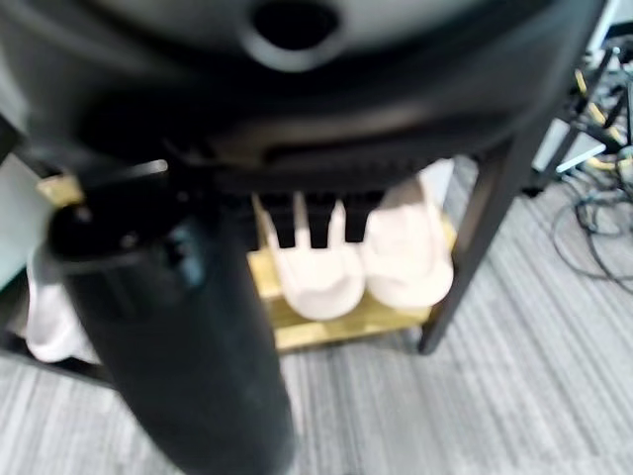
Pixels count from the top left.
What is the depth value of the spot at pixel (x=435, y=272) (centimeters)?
about 32.4cm
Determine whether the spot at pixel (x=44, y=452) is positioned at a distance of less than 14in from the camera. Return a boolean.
false
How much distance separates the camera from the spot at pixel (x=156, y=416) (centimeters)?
about 7.5cm
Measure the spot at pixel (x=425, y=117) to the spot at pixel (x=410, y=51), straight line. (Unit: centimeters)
about 1.0cm
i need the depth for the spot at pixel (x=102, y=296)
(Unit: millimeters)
about 54mm
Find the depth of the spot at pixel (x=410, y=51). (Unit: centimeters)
about 4.4cm
